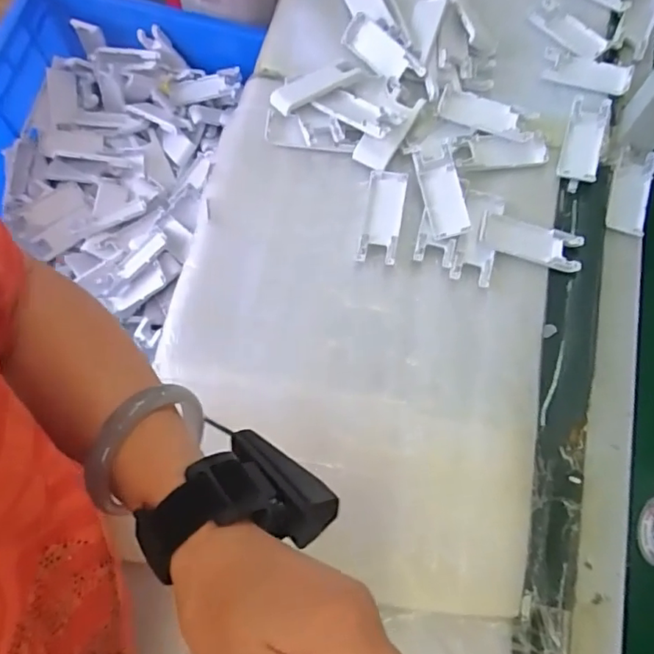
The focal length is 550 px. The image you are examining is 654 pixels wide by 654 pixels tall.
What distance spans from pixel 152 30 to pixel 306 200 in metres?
0.413

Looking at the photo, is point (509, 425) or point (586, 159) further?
point (586, 159)

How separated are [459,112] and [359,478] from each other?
414 mm

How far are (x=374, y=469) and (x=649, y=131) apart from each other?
468mm

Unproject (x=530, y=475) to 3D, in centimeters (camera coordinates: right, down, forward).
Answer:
(18.0, 13.1, 48.5)

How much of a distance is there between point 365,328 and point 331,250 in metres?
0.090

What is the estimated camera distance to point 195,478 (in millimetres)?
257

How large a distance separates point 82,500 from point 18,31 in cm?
75.0

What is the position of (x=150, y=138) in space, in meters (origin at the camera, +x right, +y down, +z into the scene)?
(-0.255, -0.272, 0.794)

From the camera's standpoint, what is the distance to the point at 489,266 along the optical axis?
1.816 ft

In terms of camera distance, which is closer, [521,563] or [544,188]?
[521,563]

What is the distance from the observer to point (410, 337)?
0.524m

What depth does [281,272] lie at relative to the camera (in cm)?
54.6

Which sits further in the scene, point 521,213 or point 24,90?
point 24,90

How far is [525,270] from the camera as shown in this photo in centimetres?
55.9

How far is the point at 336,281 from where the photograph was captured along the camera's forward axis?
21.47 inches

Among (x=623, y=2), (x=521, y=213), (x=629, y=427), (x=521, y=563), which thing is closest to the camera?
(x=521, y=563)

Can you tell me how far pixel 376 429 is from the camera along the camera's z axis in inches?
19.54

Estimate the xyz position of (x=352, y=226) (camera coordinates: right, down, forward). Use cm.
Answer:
(2.6, -10.3, 56.2)

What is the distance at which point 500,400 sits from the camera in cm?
49.9

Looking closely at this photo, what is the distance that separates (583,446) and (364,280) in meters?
0.256

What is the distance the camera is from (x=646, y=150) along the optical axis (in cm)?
61.1

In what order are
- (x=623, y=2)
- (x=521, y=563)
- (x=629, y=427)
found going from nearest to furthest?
(x=521, y=563) < (x=629, y=427) < (x=623, y=2)
